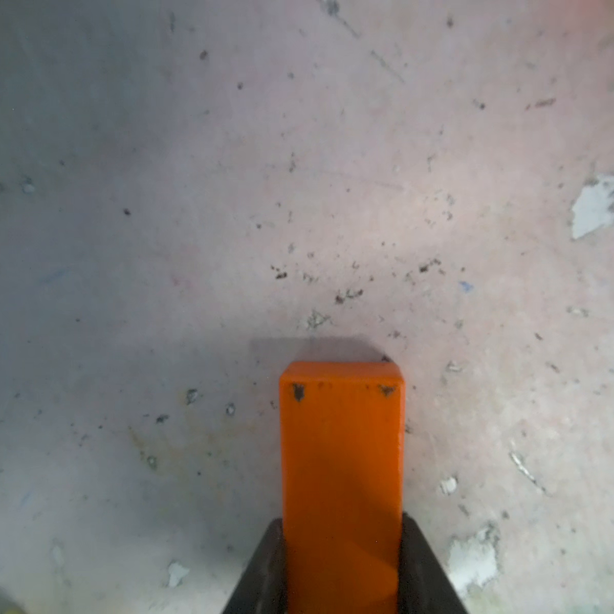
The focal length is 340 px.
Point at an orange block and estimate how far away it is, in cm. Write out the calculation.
Location: (340, 399)
Edge pixels: (283, 488), (402, 488)
Size in the image = 402 - 283 = 119 px
Real size ≈ 2.7 cm
Distance = focal length × real size / size in the image = 340 × 2.7 / 119 = 7.7 cm
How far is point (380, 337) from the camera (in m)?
0.086
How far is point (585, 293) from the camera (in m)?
0.082
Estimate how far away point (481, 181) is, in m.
0.079
